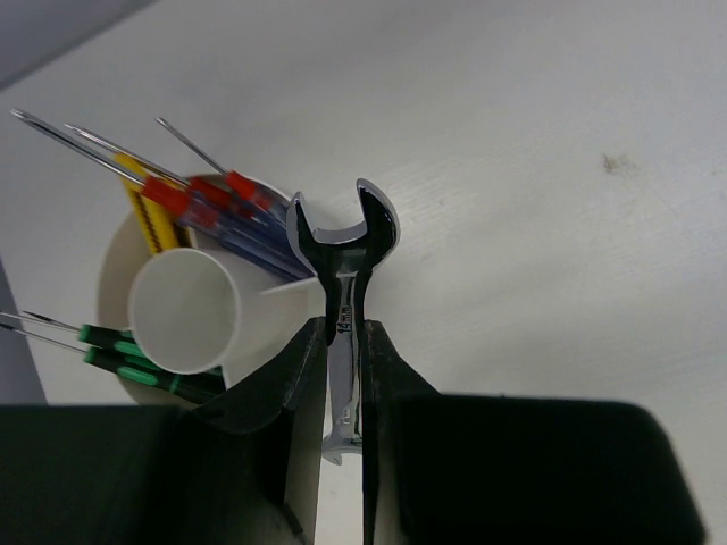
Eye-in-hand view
Determine whether the cup stand blue-handled screwdrivers at column 244, row 233 or the point at column 382, row 134 is closer to the camera.
Answer: the cup stand blue-handled screwdrivers at column 244, row 233
Guess how far the white cylinder at column 182, row 313 is from the lens.
Answer: approximately 23.3 centimetres
How far back from the lens is the white cup at column 109, row 273?
Answer: approximately 25.4 centimetres
Depth reading at the point at column 308, row 101?
Answer: approximately 32.4 centimetres
I want the depth gap: how far behind the point at column 368, row 262 is the point at column 679, row 336?
Answer: approximately 15.1 centimetres
Say whether the point at column 360, row 502 is located less than 20 centimetres from the camera that shot this. Reply YES or NO.
Answer: NO
More than 60 centimetres between the camera and the point at column 591, row 229? Reply YES or NO.
Answer: NO
